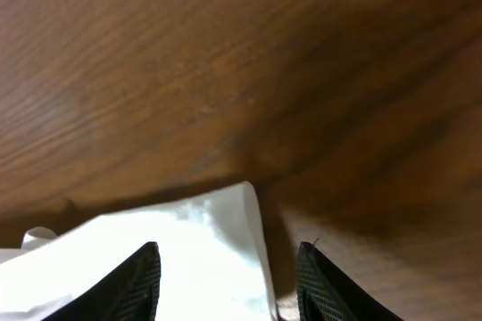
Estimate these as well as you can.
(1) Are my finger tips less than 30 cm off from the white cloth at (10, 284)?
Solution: yes
